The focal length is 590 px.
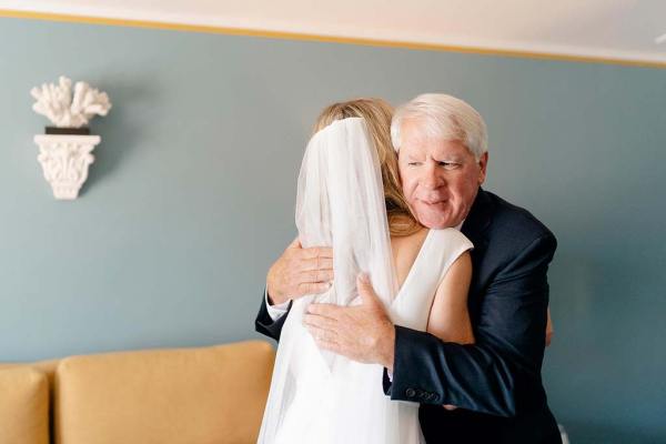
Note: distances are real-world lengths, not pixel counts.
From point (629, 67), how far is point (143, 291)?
2.76 meters

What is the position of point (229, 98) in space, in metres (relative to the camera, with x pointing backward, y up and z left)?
(-2.69, 0.56, 0.47)

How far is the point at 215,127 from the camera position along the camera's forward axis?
2.68 metres

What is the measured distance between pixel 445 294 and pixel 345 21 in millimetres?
1874

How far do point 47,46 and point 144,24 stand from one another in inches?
16.2

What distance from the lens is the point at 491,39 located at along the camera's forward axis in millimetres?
3010

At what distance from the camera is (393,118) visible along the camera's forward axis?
1365mm

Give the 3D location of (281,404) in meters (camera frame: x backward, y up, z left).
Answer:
(-1.43, -0.44, 0.12)

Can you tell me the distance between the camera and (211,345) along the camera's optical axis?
268 centimetres

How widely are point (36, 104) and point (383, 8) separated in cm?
151

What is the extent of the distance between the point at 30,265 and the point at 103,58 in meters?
0.94

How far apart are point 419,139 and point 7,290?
199 cm

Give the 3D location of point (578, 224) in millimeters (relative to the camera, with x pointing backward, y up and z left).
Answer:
(-3111, -15, -1294)

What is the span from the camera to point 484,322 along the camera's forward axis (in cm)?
131

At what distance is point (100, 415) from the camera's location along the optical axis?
226 cm

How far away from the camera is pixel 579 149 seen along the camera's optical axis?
3.14m

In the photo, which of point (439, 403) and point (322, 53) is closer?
point (439, 403)

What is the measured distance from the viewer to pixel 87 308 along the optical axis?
8.36 feet

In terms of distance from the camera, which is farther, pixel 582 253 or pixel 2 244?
pixel 582 253

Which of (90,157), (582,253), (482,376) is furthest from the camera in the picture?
(582,253)

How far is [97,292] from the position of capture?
8.39ft

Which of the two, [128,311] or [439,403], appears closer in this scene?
[439,403]

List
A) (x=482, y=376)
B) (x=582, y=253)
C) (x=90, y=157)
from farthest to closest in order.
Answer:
1. (x=582, y=253)
2. (x=90, y=157)
3. (x=482, y=376)
